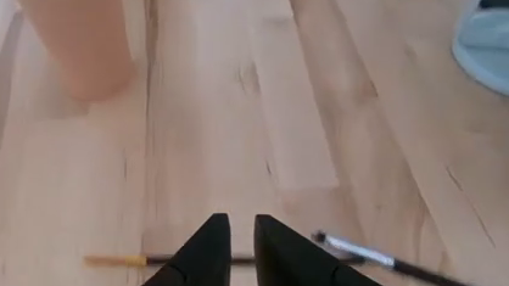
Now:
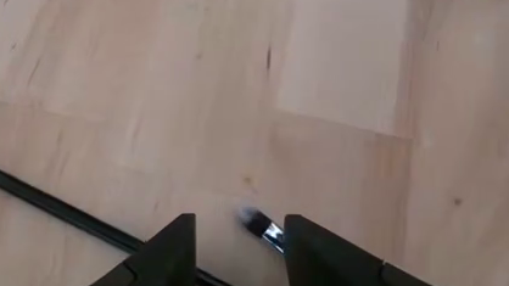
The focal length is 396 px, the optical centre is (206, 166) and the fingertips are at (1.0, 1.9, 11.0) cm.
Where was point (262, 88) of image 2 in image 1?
[270, 183]
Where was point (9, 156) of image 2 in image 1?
[163, 252]
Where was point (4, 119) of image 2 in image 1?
[152, 236]
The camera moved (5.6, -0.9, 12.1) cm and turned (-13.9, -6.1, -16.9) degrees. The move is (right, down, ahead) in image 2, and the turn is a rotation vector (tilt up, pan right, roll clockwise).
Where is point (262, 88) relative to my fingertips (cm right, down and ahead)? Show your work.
Match in image 1: (270, 183)
Lens distortion: small
With the camera's turn undone = (270, 183) rotated by (13.9, 6.1, 16.9) degrees = (321, 112)
Disparity in x = 321 - 262 = 59 px
Pixels from centre = 321 - 206 = 115 px
Depth = (focal length × move right - pixels from centre × move ahead) / disparity = (396 × 5.6 - 115 × 12.1) / 59 = (2217.6 - 1391.5) / 59 = 826.1 / 59 = 14.0 cm
Right of the camera = (x - centre x) × depth / focal length = (262 - 206) × 14.0 / 396 = 2.0 cm
Down from the camera = (y - centre y) × depth / focal length = (88 - 166) × 14.0 / 396 = -2.8 cm
Offset = (right, down, depth) - fingertips = (2.0, -2.8, 14.0) - (1.0, 1.9, 11.0) = (1.0, -4.7, 3.0) cm
Between the fingers? no
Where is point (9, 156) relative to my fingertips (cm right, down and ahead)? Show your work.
Match in image 1: (163, 252)
Lens distortion: small
With the camera's turn undone = (163, 252) rotated by (13.9, 6.1, 16.9) degrees = (197, 146)
Disparity in x = 197 - 9 = 188 px
Pixels from centre = 197 - 206 = -9 px
Depth = (focal length × move right - pixels from centre × move ahead) / disparity = (396 × 5.6 - (-9) × 12.1) / 188 = (2217.6 - (-108.9)) / 188 = 2326.5 / 188 = 12.4 cm
Right of the camera = (x - centre x) × depth / focal length = (9 - 206) × 12.4 / 396 = -6.2 cm
Down from the camera = (y - centre y) × depth / focal length = (156 - 166) × 12.4 / 396 = -0.3 cm
Offset = (right, down, depth) - fingertips = (-6.2, -0.3, 12.4) - (1.0, 1.9, 11.0) = (-7.2, -2.2, 1.4) cm
Between the fingers? no
